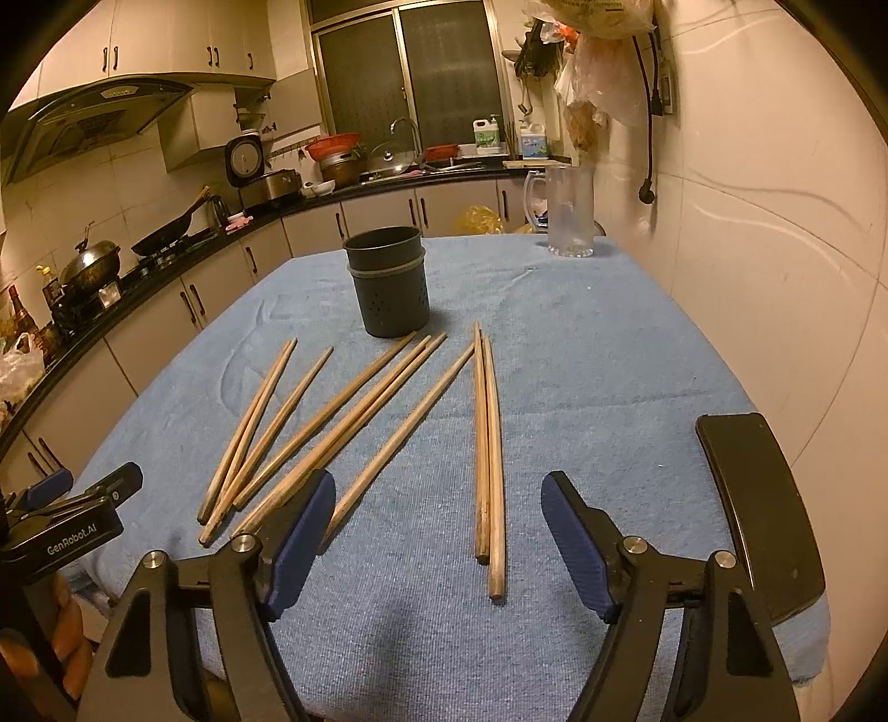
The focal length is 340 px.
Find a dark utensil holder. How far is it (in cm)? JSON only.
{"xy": [387, 259], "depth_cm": 29.7}
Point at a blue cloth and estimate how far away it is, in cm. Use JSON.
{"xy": [605, 374], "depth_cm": 26.4}
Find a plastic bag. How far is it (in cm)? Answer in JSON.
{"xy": [479, 221], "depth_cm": 79.1}
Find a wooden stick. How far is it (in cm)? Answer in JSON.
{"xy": [498, 487], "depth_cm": 19.0}
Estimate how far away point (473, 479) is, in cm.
20.8
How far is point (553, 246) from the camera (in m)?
0.508
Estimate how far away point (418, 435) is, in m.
0.243
